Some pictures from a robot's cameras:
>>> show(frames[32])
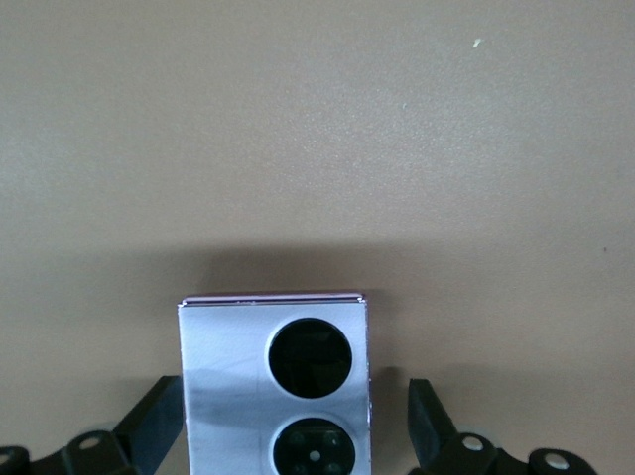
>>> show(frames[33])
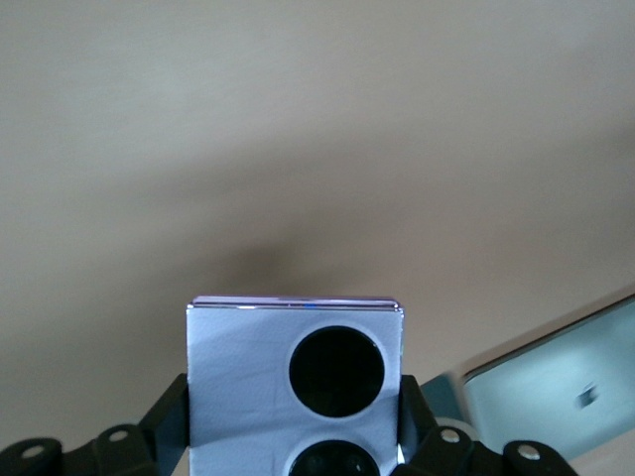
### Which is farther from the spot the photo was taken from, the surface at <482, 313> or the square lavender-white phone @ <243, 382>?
surface at <482, 313>

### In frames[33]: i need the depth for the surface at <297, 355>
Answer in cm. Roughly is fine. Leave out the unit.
12

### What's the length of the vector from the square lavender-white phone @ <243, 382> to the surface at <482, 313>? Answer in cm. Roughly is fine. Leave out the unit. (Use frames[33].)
37

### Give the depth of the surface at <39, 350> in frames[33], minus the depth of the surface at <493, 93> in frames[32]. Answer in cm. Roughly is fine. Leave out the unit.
18

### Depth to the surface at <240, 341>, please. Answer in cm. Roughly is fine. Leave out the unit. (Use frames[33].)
13

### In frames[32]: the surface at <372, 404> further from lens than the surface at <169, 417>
yes

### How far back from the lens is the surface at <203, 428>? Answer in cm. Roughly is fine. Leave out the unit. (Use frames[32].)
15

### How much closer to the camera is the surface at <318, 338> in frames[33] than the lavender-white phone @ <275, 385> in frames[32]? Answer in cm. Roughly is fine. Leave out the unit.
2

